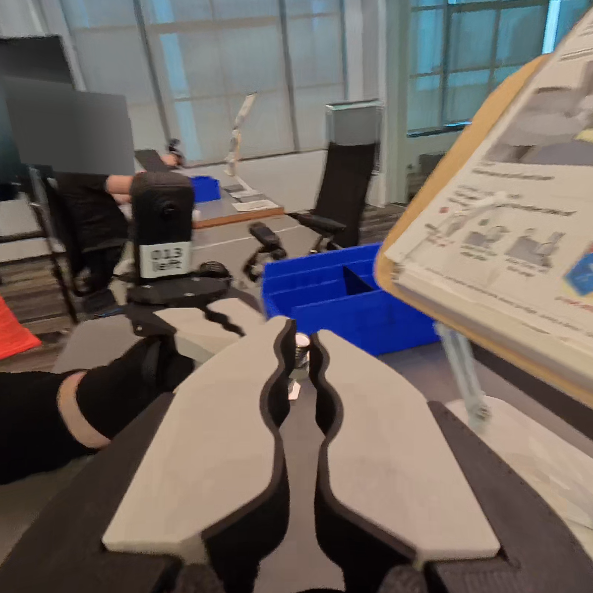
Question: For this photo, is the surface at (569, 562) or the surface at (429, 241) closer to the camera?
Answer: surface at (569, 562)

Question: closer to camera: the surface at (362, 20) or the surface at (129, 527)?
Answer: surface at (129, 527)

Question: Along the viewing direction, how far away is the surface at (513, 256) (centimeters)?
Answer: 27.9

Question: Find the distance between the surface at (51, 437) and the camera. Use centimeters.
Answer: 39.7

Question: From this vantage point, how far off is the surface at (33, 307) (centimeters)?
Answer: 337.6

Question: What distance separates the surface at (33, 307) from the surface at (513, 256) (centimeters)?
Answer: 386.1

